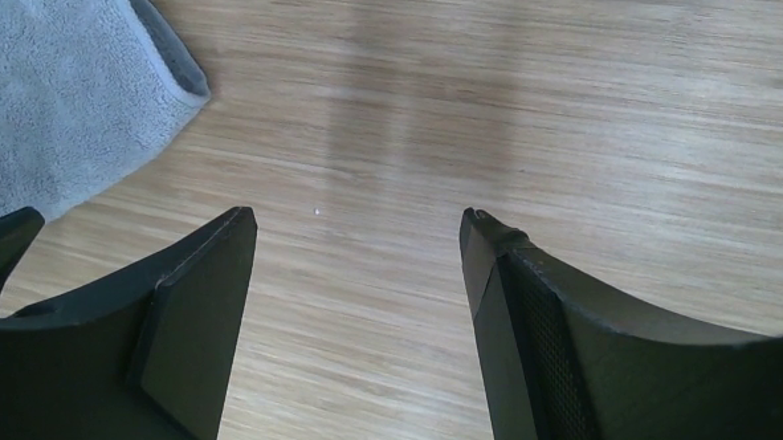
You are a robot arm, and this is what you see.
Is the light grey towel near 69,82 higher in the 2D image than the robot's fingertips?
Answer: Yes
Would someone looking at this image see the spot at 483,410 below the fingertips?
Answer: Yes
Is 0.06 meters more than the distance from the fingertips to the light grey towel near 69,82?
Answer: No
